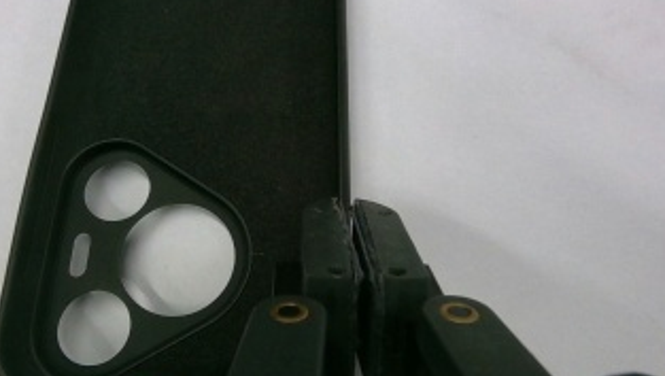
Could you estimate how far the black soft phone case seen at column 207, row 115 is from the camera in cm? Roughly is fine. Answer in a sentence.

Looking through the camera, the black soft phone case seen at column 207, row 115 is about 12 cm away.

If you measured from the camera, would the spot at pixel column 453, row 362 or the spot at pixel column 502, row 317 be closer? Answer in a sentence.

Of the two, the spot at pixel column 453, row 362 and the spot at pixel column 502, row 317, the one nearest the camera is the spot at pixel column 453, row 362.

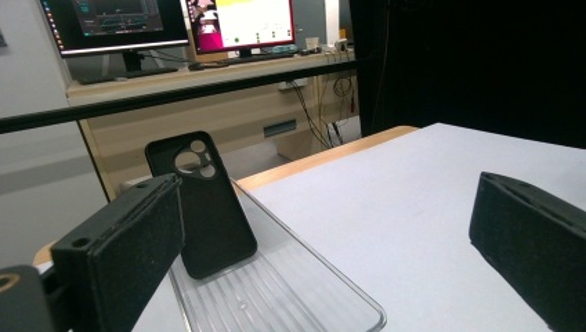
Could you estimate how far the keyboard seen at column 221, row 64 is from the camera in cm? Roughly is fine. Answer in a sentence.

Looking through the camera, the keyboard seen at column 221, row 64 is about 156 cm away.

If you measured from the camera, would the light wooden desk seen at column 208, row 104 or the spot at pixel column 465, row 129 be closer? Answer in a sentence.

Of the two, the light wooden desk seen at column 208, row 104 and the spot at pixel column 465, row 129, the one nearest the camera is the spot at pixel column 465, row 129.

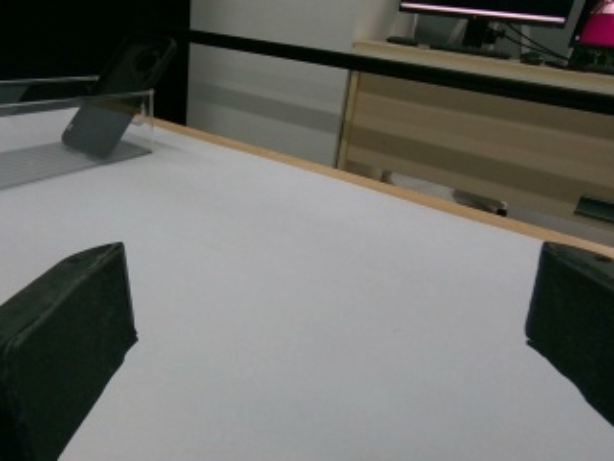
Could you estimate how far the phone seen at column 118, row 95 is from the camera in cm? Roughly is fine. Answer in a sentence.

Looking through the camera, the phone seen at column 118, row 95 is about 43 cm away.

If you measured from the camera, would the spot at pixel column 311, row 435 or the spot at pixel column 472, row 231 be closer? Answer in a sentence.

Of the two, the spot at pixel column 311, row 435 and the spot at pixel column 472, row 231, the one nearest the camera is the spot at pixel column 311, row 435.

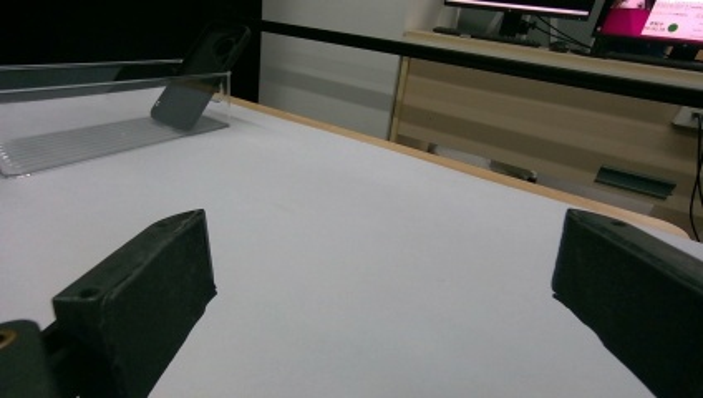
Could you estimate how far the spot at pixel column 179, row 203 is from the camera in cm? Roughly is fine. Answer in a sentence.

Looking through the camera, the spot at pixel column 179, row 203 is about 31 cm away.

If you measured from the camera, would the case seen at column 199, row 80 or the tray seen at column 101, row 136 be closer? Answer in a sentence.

Of the two, the case seen at column 199, row 80 and the tray seen at column 101, row 136, the one nearest the camera is the tray.

